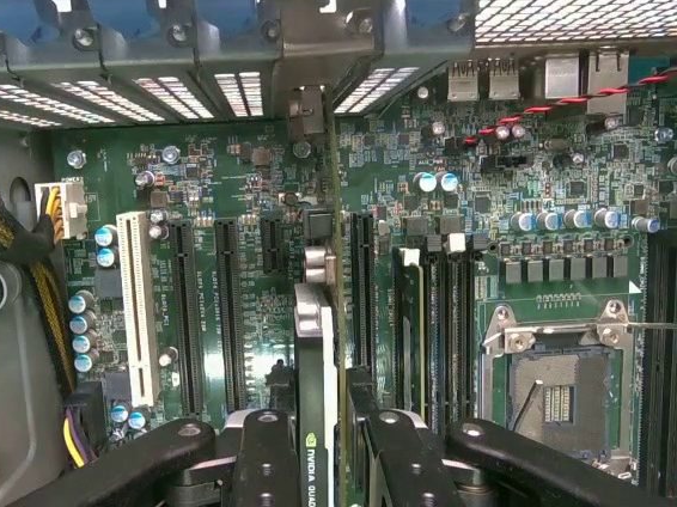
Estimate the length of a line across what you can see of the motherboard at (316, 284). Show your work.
True size ≈ 27.9 cm
Endpoints: (67, 284), (648, 284)
Size in pixels = 648 - 67 = 581 px
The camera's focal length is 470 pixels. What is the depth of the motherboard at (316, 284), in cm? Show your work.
Distance = focal length · true size / size in pixels = 470 · 27.9 / 581 = 22.6 cm
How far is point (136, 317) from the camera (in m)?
0.21
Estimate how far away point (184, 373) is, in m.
0.22
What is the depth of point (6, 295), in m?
0.17
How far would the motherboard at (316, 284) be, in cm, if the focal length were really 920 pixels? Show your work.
Distance = focal length · true size / size in pixels = 920 · 27.9 / 581 = 44.2 cm
